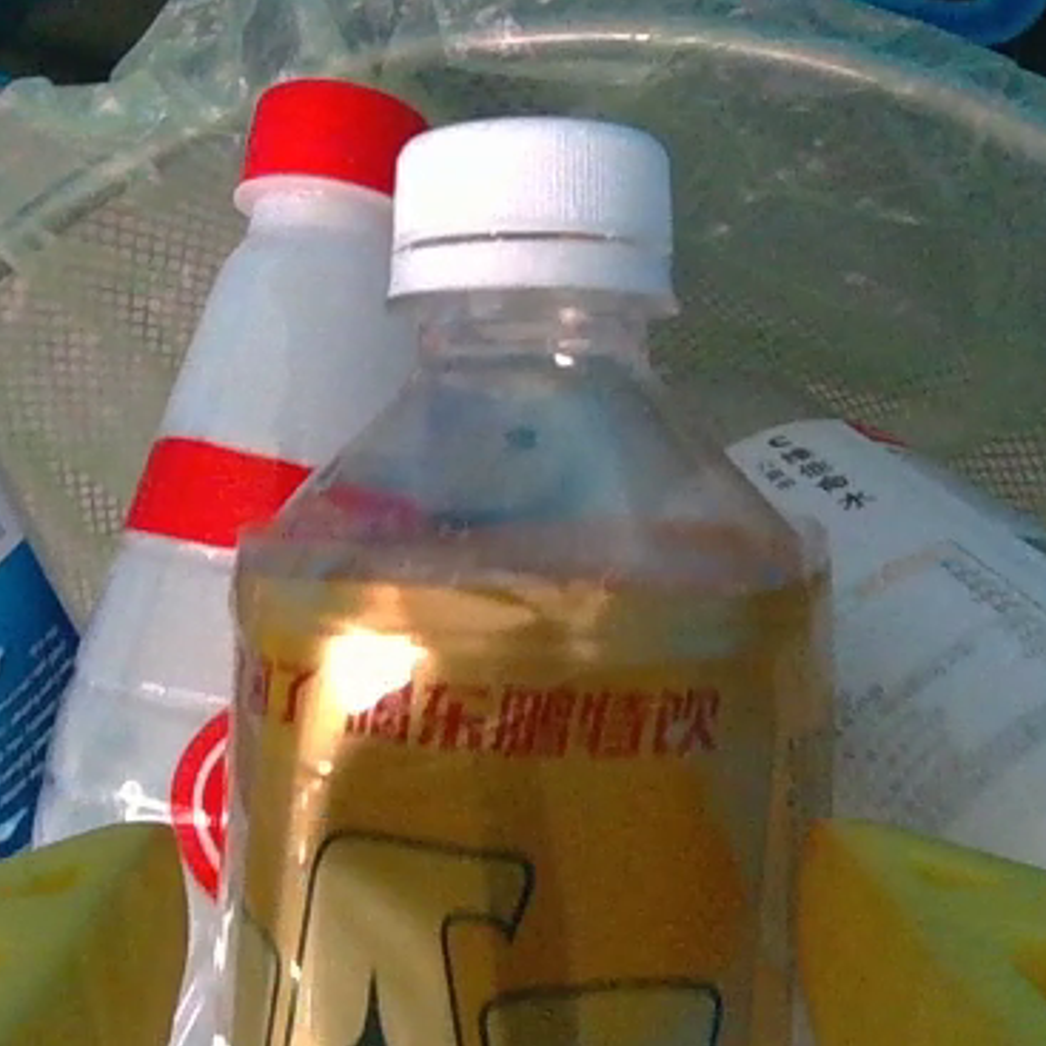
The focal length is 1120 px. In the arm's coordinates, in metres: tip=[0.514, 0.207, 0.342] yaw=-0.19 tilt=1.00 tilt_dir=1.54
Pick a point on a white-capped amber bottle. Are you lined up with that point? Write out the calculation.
White-capped amber bottle: at (523, 625)
Spot straight below the gripper: (489, 880)
Offset right in the picture: about 0.004 m
Offset up in the picture: about 0.019 m
Picture right, in the arm's axes = (cos(yaw), sin(yaw)) = (cos(-0.19), sin(-0.19)) = (0.982, -0.189)
Picture up, in the arm's axes = (-sin(yaw), cos(yaw)) = (0.189, 0.982)
Move = offset right * picture right + offset up * picture up = 0.004 * (0.982, -0.189) + 0.019 * (0.189, 0.982) = (0.008, 0.018) m
Goal = tip + move = (0.514, 0.207) + (0.008, 0.018) = (0.522, 0.225) m
Distance to move = sqrt(0.008^2 + 0.018^2) = 0.01970 m
Lined up (within 0.02 m)? 0.01970 < 0.02, so yes
